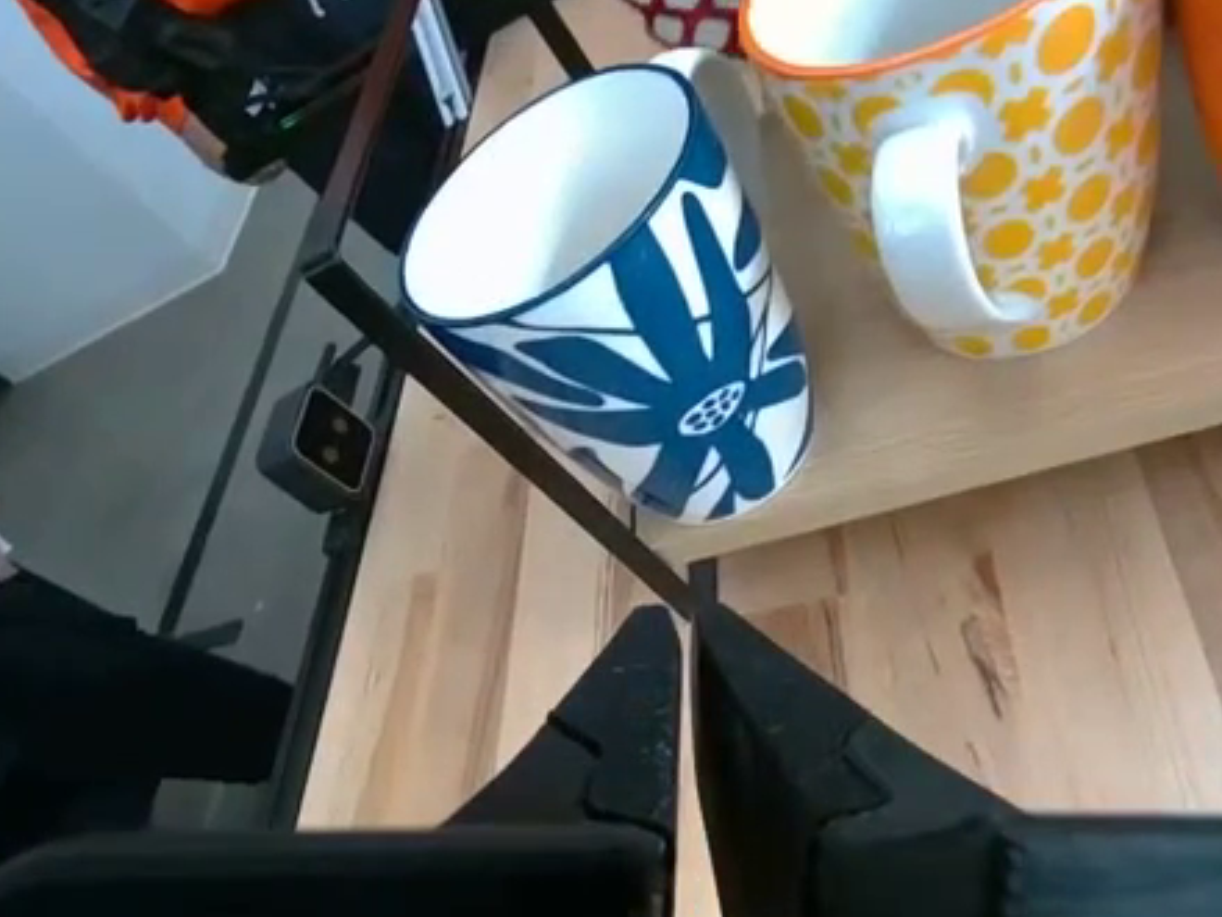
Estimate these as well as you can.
Considering the gripper fingers open to 63 mm, is the blue leaf mug @ (x=626, y=279) too wide to fit between them? Return JSON.
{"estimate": true}

How do I get the black shelf rail @ (x=501, y=429) to the location of the yellow dotted mug @ (x=987, y=140)? Answer in camera directions: left/right, up/down, forward/back. Use millimetres. Count right and up and forward as positive. Return JSON.
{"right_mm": 104, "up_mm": 56, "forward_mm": -49}

Answer up or down. In the frame, which way is the yellow dotted mug @ (x=987, y=140) from the blue leaf mug @ (x=626, y=279)? Return JSON.
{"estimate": "up"}

Can you tell me if the yellow dotted mug @ (x=987, y=140) is right or left of the blue leaf mug @ (x=626, y=279) in this shot? Return JSON.
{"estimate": "right"}

